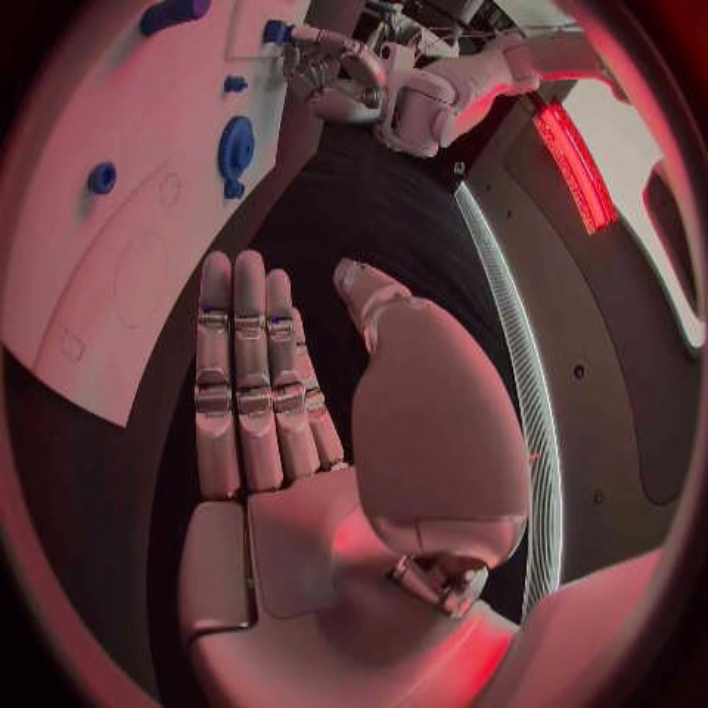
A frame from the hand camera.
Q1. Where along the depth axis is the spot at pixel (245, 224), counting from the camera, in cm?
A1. Measured from the camera, the spot at pixel (245, 224) is 29.6 cm away.

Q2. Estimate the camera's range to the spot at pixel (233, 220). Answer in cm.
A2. The estimated depth of the spot at pixel (233, 220) from the camera is 24.9 cm.

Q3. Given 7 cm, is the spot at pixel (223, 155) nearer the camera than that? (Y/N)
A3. N

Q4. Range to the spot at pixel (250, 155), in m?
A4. The camera is separated from the spot at pixel (250, 155) by 0.168 m.

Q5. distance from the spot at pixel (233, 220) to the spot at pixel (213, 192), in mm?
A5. The segment joining the spot at pixel (233, 220) and the spot at pixel (213, 192) has a length of 102 mm.

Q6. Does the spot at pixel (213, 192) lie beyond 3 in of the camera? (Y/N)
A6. Y

